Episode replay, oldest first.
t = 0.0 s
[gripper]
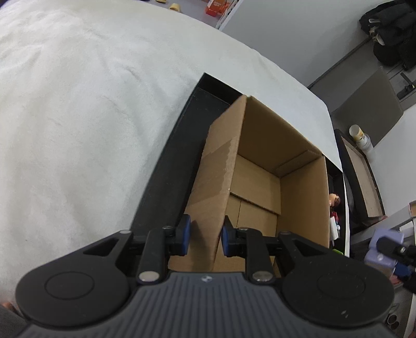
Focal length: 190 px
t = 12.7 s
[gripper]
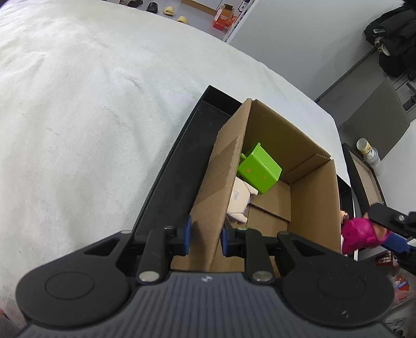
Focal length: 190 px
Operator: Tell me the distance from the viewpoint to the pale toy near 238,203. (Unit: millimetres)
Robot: 181
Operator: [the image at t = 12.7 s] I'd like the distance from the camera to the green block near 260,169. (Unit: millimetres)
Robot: 212
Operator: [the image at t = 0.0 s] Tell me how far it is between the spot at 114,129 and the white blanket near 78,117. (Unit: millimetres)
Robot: 51
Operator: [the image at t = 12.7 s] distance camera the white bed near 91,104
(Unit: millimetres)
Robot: 208
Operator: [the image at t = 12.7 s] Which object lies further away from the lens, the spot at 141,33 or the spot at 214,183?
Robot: spot at 141,33
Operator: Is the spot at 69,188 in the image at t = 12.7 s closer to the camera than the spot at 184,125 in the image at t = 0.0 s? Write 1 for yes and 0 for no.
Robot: 1
